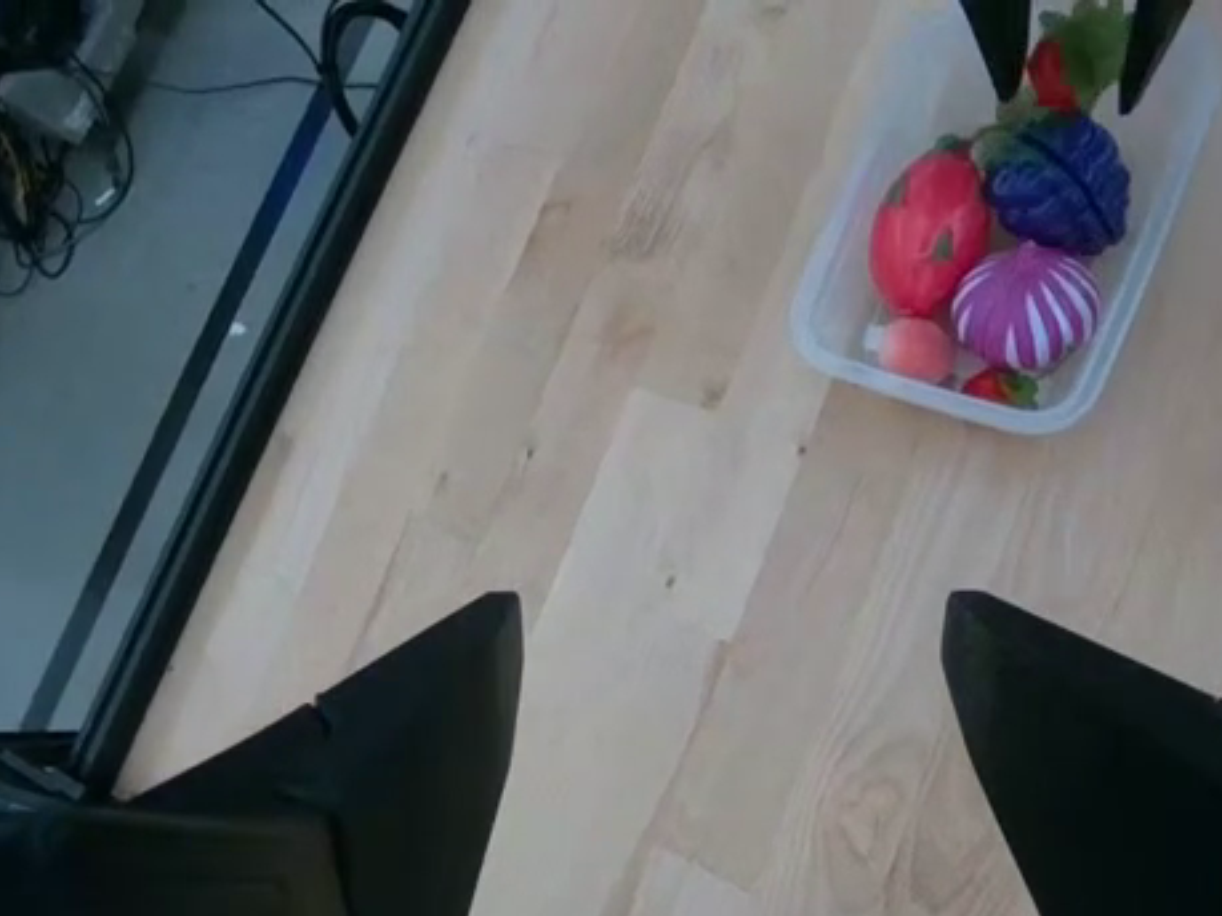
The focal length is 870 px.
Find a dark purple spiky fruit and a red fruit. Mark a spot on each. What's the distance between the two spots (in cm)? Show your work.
Dark purple spiky fruit: pixel (1055, 171), depth ~ 32.5 cm
Red fruit: pixel (935, 217), depth ~ 34.6 cm
Gap in the image plane ~ 4.1 cm
Depth gap = 34.6 - 32.5 = 2.1 cm
Total distance = sqrt(gap in the image plane**2 + depth gap**2) = sqrt(4.1**2 + 2.1**2) = 4.6 cm
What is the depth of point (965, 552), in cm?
35.7
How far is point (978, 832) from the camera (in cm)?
33.1
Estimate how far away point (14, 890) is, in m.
0.035
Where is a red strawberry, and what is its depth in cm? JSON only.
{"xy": [1002, 387], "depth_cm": 34.0}
